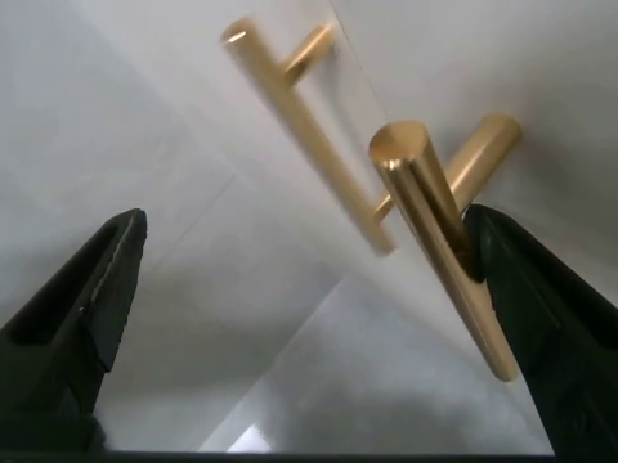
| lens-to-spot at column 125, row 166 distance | 51.4cm. |
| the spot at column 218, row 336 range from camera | 76.3cm. |
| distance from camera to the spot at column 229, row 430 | 88.0cm. |
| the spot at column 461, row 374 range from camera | 72.3cm. |
